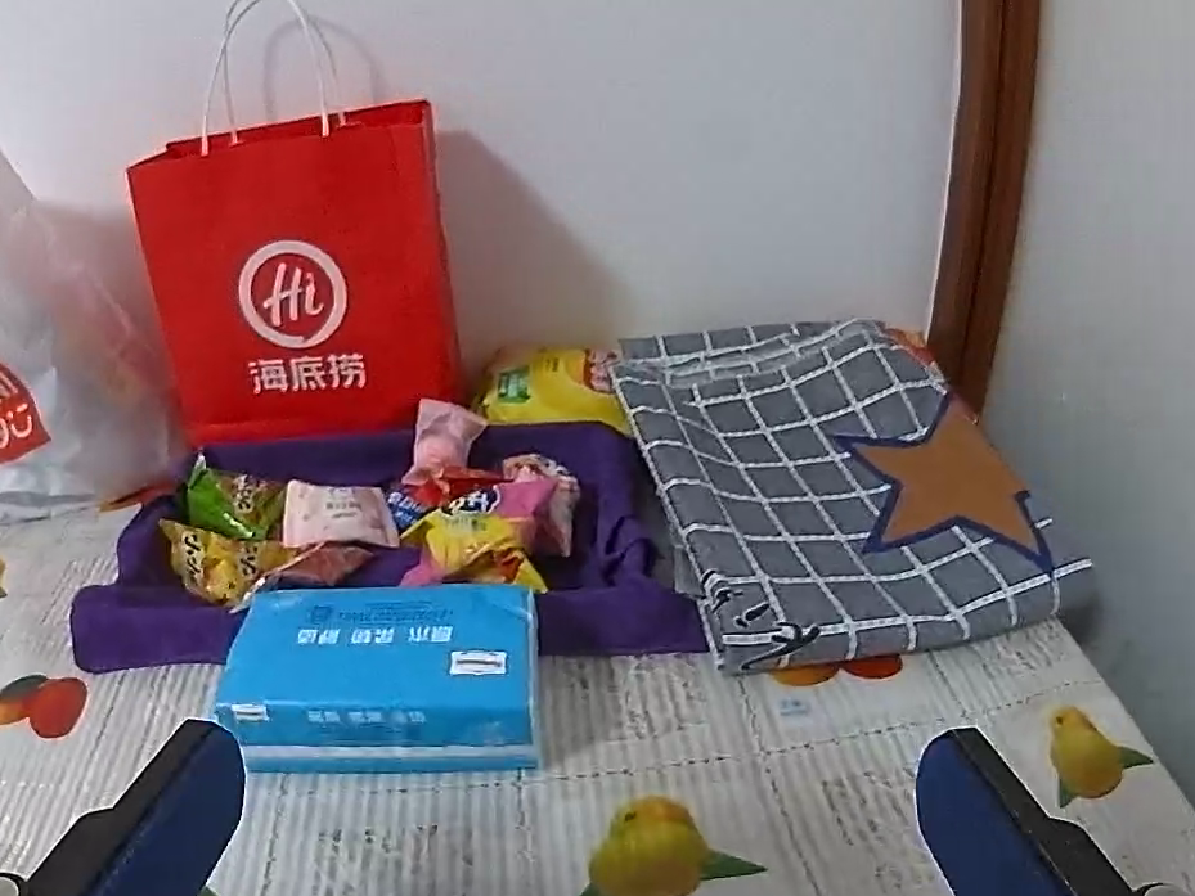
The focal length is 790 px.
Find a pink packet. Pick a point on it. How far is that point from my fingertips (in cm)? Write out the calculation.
Where the fingertips would meet: pixel (590, 720), depth ≈ 12.9 cm
Pink packet: pixel (319, 512), depth ≈ 50.7 cm
Ahead = object depth - fingertip depth = 50.7 - 12.9 = 37.8 cm
Right of the fingertips ≈ -17.7 cm
Down from the fingertips ≈ -3.0 cm
Total distance = √(ahead² + right² + down²) = √(37.8² + (-17.7)² + (-3.0)²) = 41.8 cm
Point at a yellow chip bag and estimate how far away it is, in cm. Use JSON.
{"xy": [534, 385], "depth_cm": 63.9}
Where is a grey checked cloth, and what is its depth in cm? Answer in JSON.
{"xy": [741, 419], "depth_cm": 60.3}
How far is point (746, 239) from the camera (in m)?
0.664
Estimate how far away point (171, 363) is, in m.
0.562
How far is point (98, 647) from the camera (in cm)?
42.1
